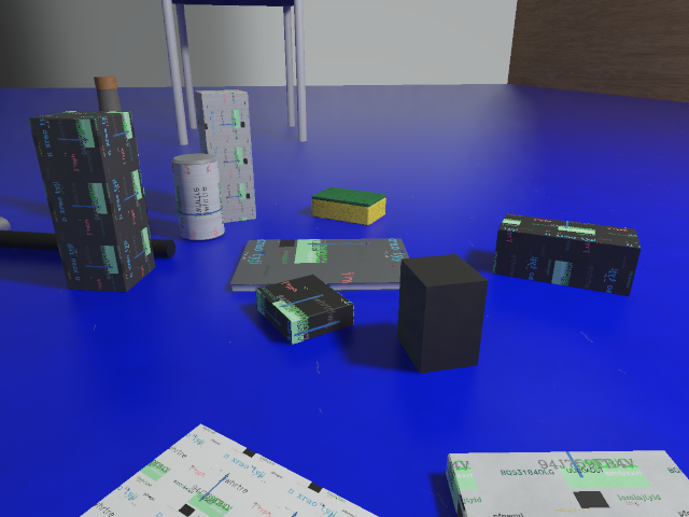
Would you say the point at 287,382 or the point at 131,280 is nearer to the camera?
the point at 287,382

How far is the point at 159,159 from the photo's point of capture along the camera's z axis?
1.33 m

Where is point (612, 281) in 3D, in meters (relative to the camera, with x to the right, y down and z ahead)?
(0.314, 0.027, 0.579)

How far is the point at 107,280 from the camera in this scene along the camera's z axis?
0.58m

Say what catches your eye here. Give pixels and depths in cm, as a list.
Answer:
- sponge (349,206): 82.0 cm
- box (229,149): 79.0 cm

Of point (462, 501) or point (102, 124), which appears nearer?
point (462, 501)

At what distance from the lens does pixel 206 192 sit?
71.9 centimetres

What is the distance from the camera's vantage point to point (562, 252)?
591 mm

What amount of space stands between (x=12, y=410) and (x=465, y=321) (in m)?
0.38

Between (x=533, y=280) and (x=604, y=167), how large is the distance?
0.80 meters

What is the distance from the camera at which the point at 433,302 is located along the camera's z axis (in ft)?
1.35

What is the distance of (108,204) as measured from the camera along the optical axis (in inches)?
21.43

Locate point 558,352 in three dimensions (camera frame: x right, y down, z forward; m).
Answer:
(0.202, 0.089, 0.468)

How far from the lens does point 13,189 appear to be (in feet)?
3.41

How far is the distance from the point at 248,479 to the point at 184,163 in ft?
1.62

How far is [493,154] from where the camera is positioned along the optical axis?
1.41 m

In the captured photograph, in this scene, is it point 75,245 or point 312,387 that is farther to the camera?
point 75,245

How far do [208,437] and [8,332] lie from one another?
0.28 meters
